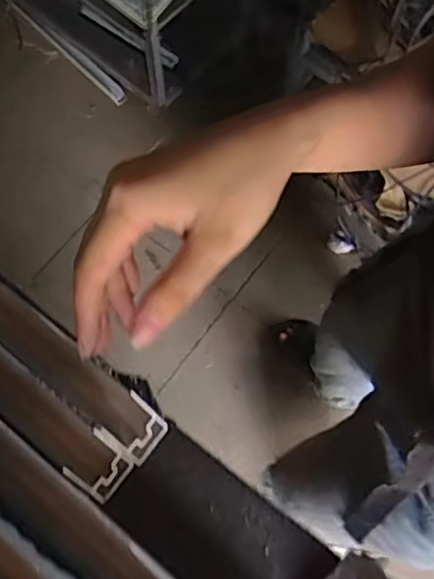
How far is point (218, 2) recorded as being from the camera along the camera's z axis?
5.505 feet

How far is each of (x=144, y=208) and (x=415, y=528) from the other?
0.436 m

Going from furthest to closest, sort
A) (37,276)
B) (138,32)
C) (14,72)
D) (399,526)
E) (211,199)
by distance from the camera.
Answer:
(14,72)
(37,276)
(138,32)
(399,526)
(211,199)

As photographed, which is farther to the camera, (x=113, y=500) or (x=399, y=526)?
(x=399, y=526)

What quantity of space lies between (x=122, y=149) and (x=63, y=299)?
50.5 cm

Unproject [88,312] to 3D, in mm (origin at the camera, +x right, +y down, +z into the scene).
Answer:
(-63, 10, 299)

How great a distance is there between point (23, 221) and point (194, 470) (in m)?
1.356

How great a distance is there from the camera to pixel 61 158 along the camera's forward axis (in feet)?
5.650

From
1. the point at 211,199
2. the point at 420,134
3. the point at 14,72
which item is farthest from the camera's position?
the point at 14,72

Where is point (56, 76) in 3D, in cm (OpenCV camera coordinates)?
(-49.0, -64.7, 178.9)

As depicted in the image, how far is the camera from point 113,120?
1781mm

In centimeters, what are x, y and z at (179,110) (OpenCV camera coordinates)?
(-11.7, -55.7, 184.8)

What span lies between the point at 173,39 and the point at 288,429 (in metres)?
1.116

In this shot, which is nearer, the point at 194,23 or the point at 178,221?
the point at 178,221

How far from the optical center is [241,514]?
399mm

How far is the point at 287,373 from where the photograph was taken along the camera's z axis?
1.538m

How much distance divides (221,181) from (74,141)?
61.70 inches

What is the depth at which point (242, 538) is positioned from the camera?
1.294 feet

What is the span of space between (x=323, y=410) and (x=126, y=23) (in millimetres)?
1015

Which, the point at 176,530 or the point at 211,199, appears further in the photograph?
the point at 176,530

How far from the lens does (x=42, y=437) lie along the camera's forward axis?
1.314 feet

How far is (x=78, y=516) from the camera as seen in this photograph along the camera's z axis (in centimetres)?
39.3

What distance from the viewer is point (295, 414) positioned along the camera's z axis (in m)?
1.535
